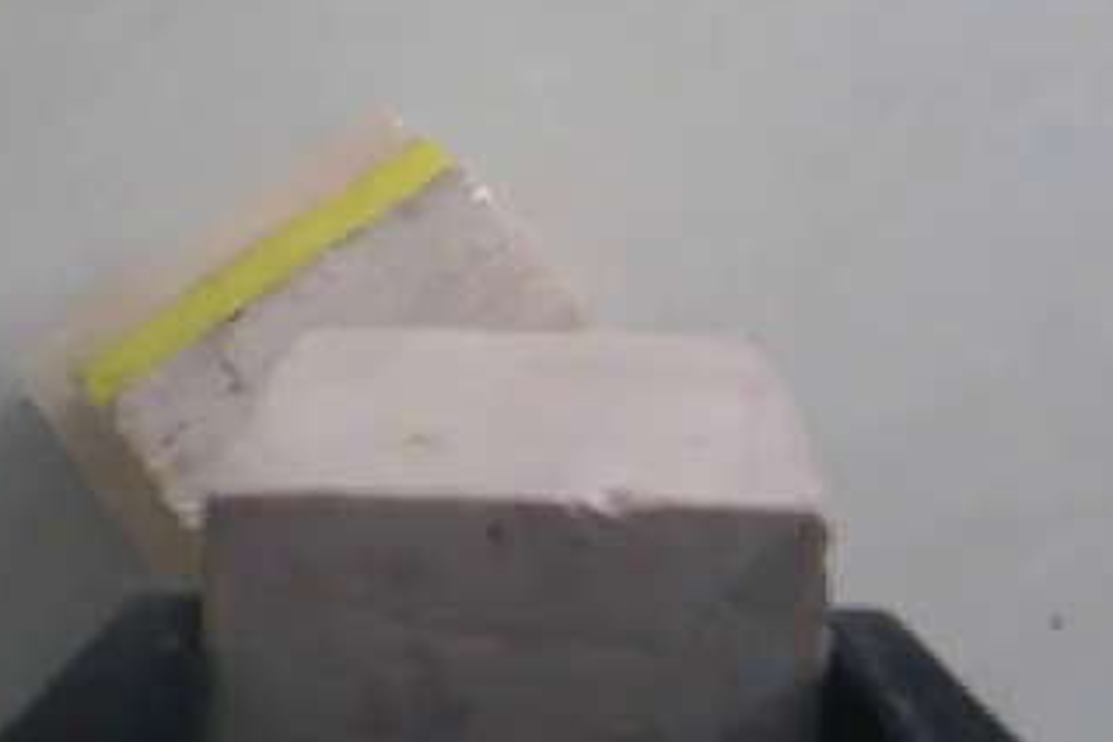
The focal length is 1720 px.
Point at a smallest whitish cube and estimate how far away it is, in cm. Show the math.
Location: (519, 561)
Opposite edges: (214, 670), (816, 699)
Span in the image = sqrt((816 - 214)^2 + (699 - 670)^2) = 603 px
Actual span: about 3.8 cm
Distance = focal length * actual span / span in the image = 1720 * 3.8 / 603 = 10.8 cm
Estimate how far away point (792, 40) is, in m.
0.41
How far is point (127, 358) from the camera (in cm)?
24.4
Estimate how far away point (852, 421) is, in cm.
40.1
